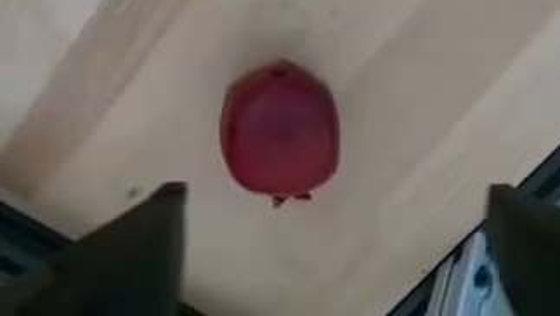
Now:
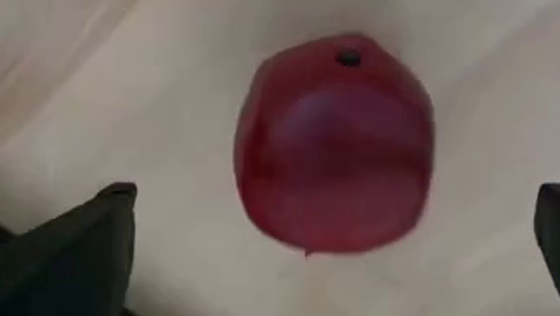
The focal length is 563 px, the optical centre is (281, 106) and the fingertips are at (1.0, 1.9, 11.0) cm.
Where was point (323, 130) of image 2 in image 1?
[269, 117]
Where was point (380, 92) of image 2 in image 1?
[299, 90]
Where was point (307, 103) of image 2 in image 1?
[258, 103]
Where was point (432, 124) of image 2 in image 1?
[333, 103]
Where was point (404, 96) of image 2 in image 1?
[314, 90]
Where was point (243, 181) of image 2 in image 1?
[228, 158]
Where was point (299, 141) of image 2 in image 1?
[256, 126]
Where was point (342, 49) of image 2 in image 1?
[273, 68]
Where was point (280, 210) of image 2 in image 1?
[252, 172]
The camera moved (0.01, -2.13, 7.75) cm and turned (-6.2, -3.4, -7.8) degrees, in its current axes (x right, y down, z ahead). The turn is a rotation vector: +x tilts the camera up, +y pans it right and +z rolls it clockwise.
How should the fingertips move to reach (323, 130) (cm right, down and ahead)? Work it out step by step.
Same point in image 1: (269, 117)
Lens distortion: small
Corrected for the turn = (269, 117) rotated by (6.2, 3.4, 7.8) degrees = (305, 57)
Disparity in y = 57 - 130 = -73 px
Pixels from centre = 57 - 106 = -49 px
Depth = (focal length · move down - pixels from centre · move ahead) / disparity = (563 · (-2.13) - (-49) · 7.75) / (-73) = (-1199.19 - (-379.75)) / (-73) = -819.44 / (-73) = 11.2 cm
Right of the camera = (x - centre x) · depth / focal length = (323 - 281) · 11.2 / 563 = 0.8 cm
Down from the camera = (y - centre y) · depth / focal length = (130 - 106) · 11.2 / 563 = 0.5 cm
From the fingertips = (right, down, depth) - fingertips = (0.8, 0.5, 11.2) - (1.0, 1.9, 11.0) = (-0.2, -1.4, 0.2) cm
Between the fingers? maybe
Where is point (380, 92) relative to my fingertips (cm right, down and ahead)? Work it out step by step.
Same point in image 1: (299, 90)
Lens distortion: small
Corrected for the turn = (299, 90) rotated by (6.2, 3.4, 7.8) degrees = (339, 34)
Disparity in y = 34 - 92 = -58 px
Pixels from centre = 34 - 106 = -72 px
Depth = (focal length · move down - pixels from centre · move ahead) / disparity = (563 · (-2.13) - (-72) · 7.75) / (-58) = (-1199.19 - (-558)) / (-58) = -641.19 / (-58) = 11.1 cm
Right of the camera = (x - centre x) · depth / focal length = (380 - 281) · 11.1 / 563 = 2.0 cm
Down from the camera = (y - centre y) · depth / focal length = (92 - 106) · 11.1 / 563 = -0.3 cm
From the fingertips = (right, down, depth) - fingertips = (2.0, -0.3, 11.1) - (1.0, 1.9, 11.0) = (1.0, -2.2, 0.1) cm
Between the fingers? no
